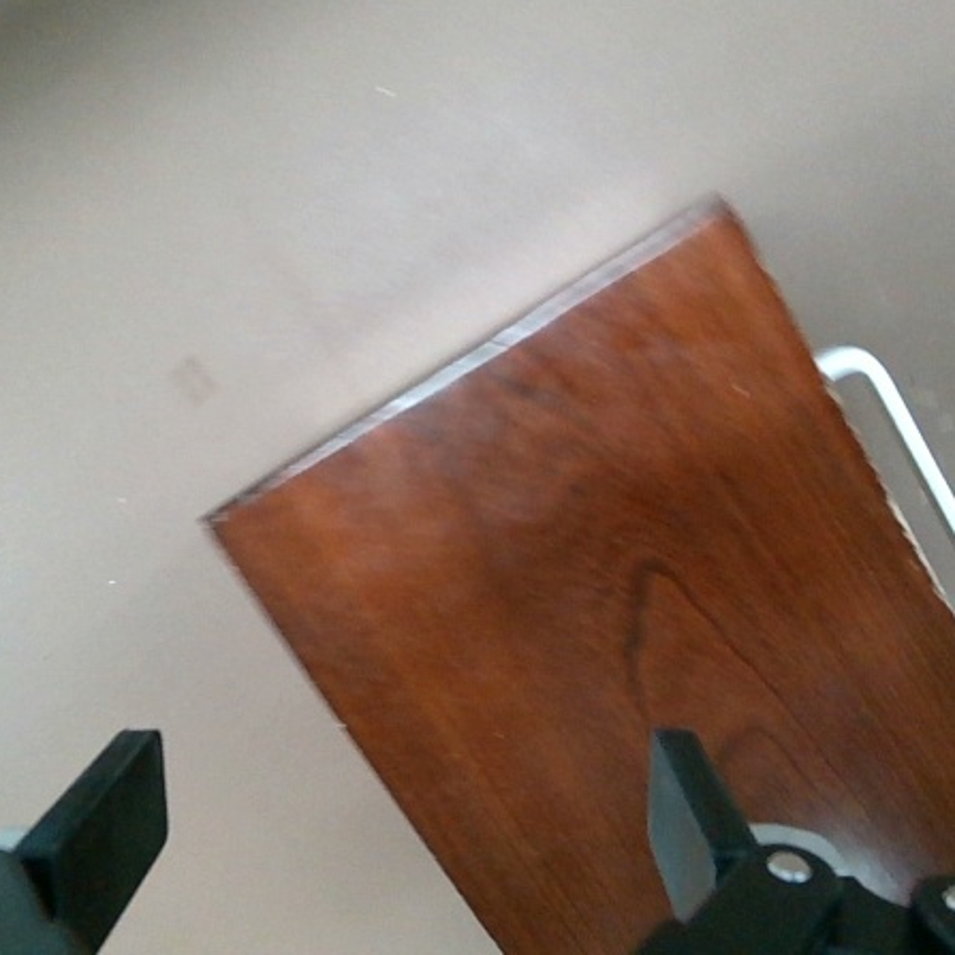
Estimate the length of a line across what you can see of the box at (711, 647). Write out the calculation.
Physical size: about 25.2 cm
Edge pixels: (406, 817), (909, 538)
Size in pixels = sqrt((909 - 406)^2 + (817 - 538)^2) = 575 px
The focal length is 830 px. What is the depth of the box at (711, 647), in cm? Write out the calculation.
Distance = focal length * physical size / size in pixels = 830 * 25.2 / 575 = 36.4 cm
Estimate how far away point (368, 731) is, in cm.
37.6
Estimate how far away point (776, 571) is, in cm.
34.2
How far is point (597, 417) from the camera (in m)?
0.335
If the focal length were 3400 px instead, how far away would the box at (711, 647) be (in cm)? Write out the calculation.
Distance = focal length * physical size / size in pixels = 3400 * 25.2 / 575 = 149.0 cm
